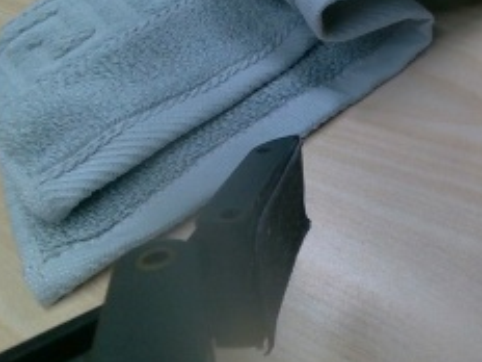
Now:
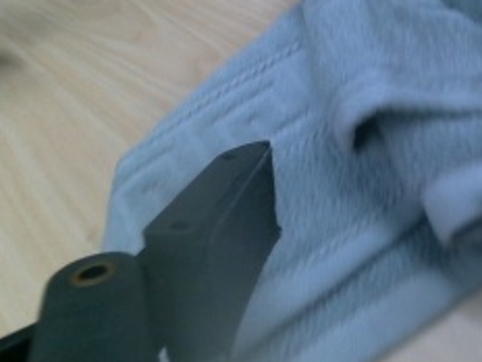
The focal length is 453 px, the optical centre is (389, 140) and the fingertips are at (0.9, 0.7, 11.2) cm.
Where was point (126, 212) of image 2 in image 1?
[11, 69]
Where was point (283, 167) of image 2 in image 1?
[173, 17]
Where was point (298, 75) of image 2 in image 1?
out of view
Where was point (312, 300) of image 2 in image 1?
[207, 117]
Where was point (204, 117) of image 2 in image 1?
out of view
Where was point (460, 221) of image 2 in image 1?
[326, 0]
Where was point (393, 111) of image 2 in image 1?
out of view
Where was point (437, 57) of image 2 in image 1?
out of view
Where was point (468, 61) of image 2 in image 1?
out of view
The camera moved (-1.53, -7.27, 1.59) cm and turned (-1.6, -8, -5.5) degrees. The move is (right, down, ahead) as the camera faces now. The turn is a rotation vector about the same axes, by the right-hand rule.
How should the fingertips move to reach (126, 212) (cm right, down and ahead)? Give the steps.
Same point in image 1: (11, 69)
Lens distortion: small
Corrected for the turn = (11, 69) rotated by (1.6, 8, 5.5) degrees = (114, 34)
Shift in y = 34 - 212 = -178 px
Pixels from centre = 34 - 140 = -106 px
Depth = (focal length × move down - pixels from centre × move ahead) / shift = (453 × (-7.27) - (-106) × 1.59) / (-178) = (-3293.31 - (-168.54)) / (-178) = -3124.77 / (-178) = 17.6 cm
Right of the camera = (x - centre x) × depth / focal length = (126 - 389) × 17.6 / 453 = -10.2 cm
Down from the camera = (y - centre y) × depth / focal length = (212 - 140) × 17.6 / 453 = 2.8 cm
Offset = (right, down, depth) - fingertips = (-10.2, 2.8, 17.6) - (0.9, 0.7, 11.2) = (-11.1, 2.1, 6.4) cm
Would the fingertips close on that exact spot? no
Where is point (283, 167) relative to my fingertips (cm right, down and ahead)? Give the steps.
Same point in image 1: (173, 17)
Lens distortion: small
Corrected for the turn = (173, 17) rotated by (1.6, 8, 5.5) degrees = (257, -6)
Shift in y = -6 - 167 = -173 px
Pixels from centre = -6 - 140 = -146 px
Depth = (focal length × move down - pixels from centre × move ahead) / shift = (453 × (-7.27) - (-146) × 1.59) / (-173) = (-3293.31 - (-232.14)) / (-173) = -3061.17 / (-173) = 17.7 cm
Right of the camera = (x - centre x) × depth / focal length = (283 - 389) × 17.7 / 453 = -4.1 cm
Down from the camera = (y - centre y) × depth / focal length = (167 - 140) × 17.7 / 453 = 1.1 cm
Offset = (right, down, depth) - fingertips = (-4.1, 1.1, 17.7) - (0.9, 0.7, 11.2) = (-5.0, 0.4, 6.5) cm
Would the fingertips close on that exact spot? no
